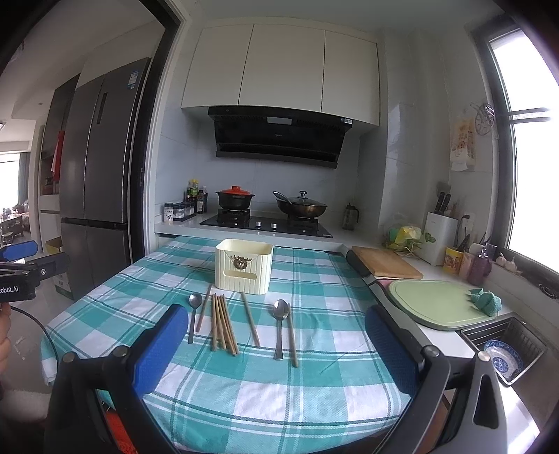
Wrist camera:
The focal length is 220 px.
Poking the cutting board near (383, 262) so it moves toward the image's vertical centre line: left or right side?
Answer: Right.
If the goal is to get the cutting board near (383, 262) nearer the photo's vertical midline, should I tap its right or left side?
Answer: Right.
